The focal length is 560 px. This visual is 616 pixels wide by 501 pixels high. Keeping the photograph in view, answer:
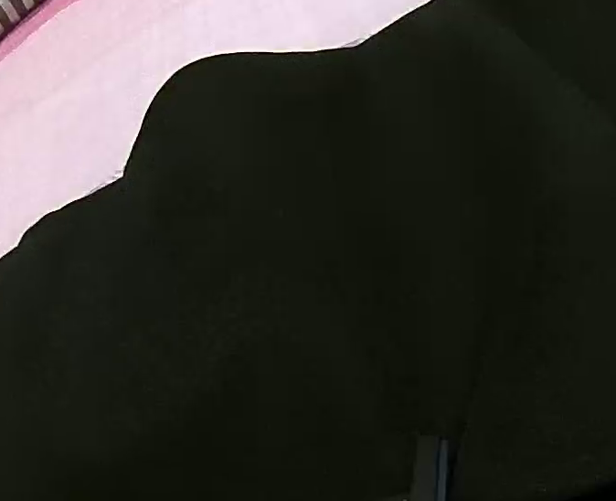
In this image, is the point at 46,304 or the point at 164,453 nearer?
the point at 164,453

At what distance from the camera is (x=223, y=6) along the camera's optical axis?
0.944ft

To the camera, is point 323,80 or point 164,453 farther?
point 323,80

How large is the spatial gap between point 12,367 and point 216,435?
10.1cm

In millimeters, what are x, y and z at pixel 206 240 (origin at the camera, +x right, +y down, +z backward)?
(-32, -3, -173)

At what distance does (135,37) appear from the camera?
30.9 cm

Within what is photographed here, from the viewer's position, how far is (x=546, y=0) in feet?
0.620

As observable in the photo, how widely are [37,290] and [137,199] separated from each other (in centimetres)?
5.6

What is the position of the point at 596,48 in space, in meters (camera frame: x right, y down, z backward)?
(0.096, -0.074, -0.170)

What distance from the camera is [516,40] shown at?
0.177 m

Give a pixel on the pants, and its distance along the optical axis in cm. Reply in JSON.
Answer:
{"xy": [371, 238], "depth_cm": 15.5}

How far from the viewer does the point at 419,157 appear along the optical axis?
164 millimetres

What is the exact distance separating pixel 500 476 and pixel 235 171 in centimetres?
12.1

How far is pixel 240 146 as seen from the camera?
0.184 metres

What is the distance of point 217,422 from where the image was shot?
14.5 centimetres

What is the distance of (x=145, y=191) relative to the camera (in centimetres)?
19.3

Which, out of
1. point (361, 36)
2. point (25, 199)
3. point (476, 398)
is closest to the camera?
point (476, 398)

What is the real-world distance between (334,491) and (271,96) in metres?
0.131
